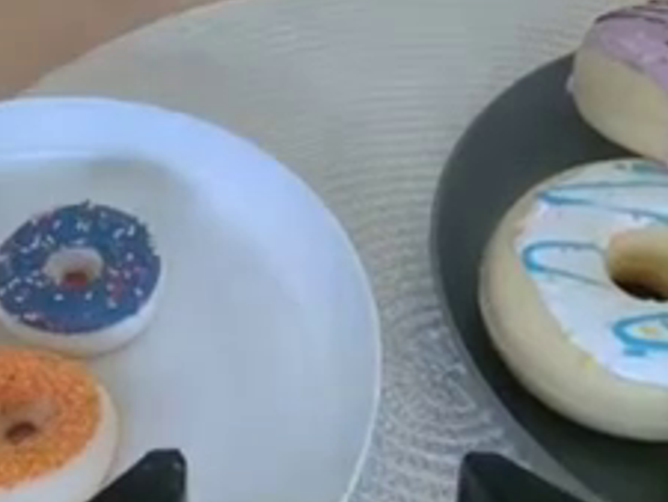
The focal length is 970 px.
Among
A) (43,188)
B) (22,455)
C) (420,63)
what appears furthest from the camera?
(420,63)

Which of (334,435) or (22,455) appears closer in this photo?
(22,455)

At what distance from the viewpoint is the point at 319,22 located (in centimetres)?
36.6

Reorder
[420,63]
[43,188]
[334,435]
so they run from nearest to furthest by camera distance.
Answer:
[334,435]
[43,188]
[420,63]

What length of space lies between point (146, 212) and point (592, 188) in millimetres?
126

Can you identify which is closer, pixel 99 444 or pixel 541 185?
pixel 99 444

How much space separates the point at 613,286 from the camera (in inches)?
9.85

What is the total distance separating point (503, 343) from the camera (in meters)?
0.25

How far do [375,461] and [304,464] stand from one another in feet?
0.07

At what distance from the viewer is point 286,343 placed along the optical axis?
0.851ft

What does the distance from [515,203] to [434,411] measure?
6.6cm

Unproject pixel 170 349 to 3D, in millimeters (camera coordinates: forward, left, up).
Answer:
(257, 45, -27)

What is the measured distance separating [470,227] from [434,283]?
22 millimetres

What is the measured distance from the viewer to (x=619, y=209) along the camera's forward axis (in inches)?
10.40

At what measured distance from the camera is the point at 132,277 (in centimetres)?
25.8

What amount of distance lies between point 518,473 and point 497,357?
154 mm

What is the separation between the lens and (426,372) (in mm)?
262

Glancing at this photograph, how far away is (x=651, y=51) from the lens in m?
0.27

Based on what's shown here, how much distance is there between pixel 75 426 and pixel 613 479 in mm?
127

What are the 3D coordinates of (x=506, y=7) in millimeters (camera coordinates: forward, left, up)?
(372, -61, 87)

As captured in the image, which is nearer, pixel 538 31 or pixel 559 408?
pixel 559 408

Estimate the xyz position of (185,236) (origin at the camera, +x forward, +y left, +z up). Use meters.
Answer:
(0.284, 0.044, 0.004)

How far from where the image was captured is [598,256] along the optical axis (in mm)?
254
